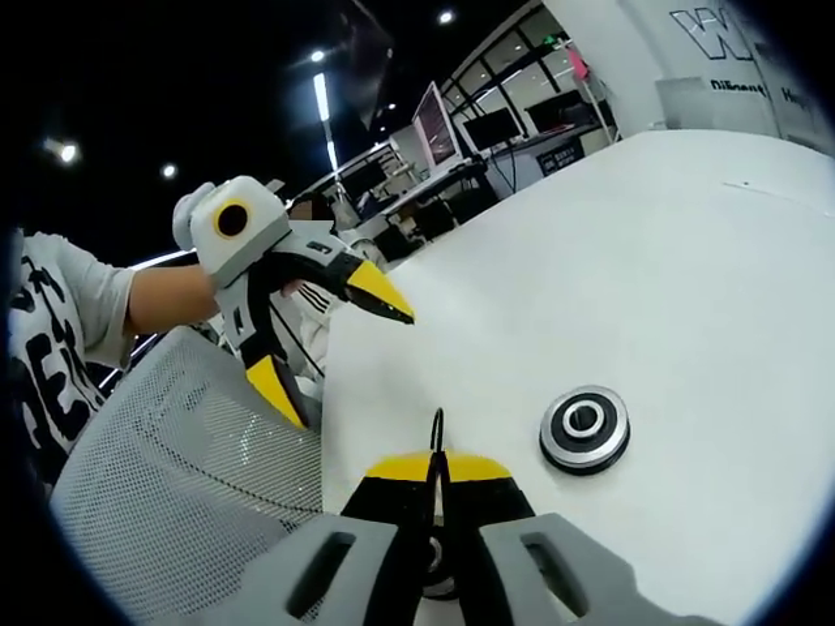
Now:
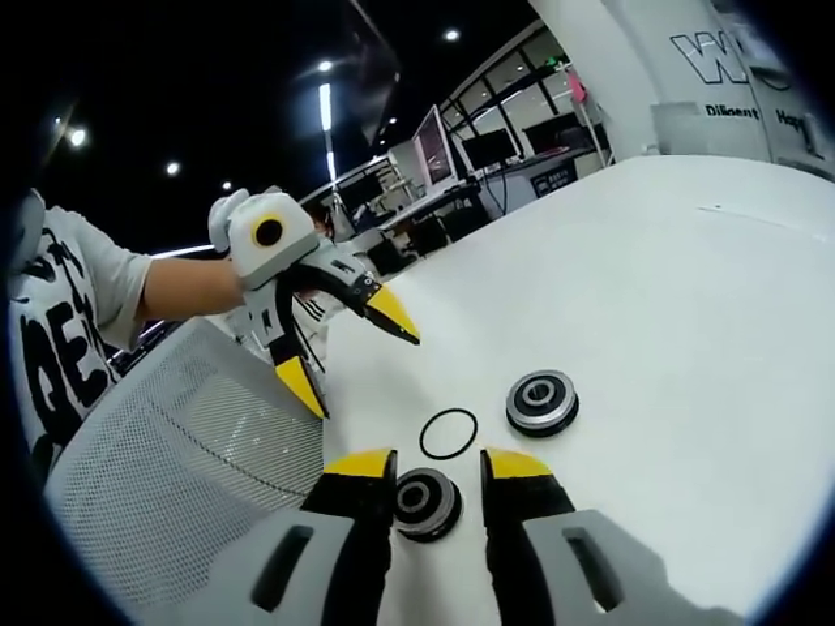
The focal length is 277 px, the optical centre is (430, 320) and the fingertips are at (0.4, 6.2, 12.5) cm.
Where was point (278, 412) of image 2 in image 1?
[272, 426]
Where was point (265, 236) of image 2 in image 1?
[229, 225]
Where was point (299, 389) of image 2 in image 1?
[271, 394]
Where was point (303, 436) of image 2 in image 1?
[301, 451]
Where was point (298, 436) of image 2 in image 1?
[295, 451]
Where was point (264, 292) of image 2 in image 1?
[235, 289]
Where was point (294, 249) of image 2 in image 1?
[264, 236]
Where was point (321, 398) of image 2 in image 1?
[298, 404]
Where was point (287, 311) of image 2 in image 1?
[263, 306]
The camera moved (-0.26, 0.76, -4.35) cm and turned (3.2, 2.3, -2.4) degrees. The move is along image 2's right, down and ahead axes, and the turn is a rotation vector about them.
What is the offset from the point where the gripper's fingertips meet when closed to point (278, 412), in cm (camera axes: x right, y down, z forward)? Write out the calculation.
Same point in image 1: (272, 426)
Lens distortion: too large to triangulate
Estimated depth ≈ 24.2 cm
Right of the camera ≈ -15.5 cm
Down from the camera ≈ 9.5 cm
From the fingertips = (right, down, depth) - fingertips = (-15.5, 9.5, 24.2) - (0.4, 6.2, 12.5) = (-15.9, 3.3, 11.7) cm
Is that point where the fingertips would close? no
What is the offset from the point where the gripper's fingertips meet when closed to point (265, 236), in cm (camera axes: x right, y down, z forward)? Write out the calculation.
Same point in image 1: (229, 225)
Lens distortion: too large to triangulate
Estimated depth ≈ 17.9 cm
Right of the camera ≈ -12.7 cm
Down from the camera ≈ -6.4 cm
From the fingertips = (right, down, depth) - fingertips = (-12.7, -6.4, 17.9) - (0.4, 6.2, 12.5) = (-13.1, -12.6, 5.4) cm
Is that point where the fingertips would close? no
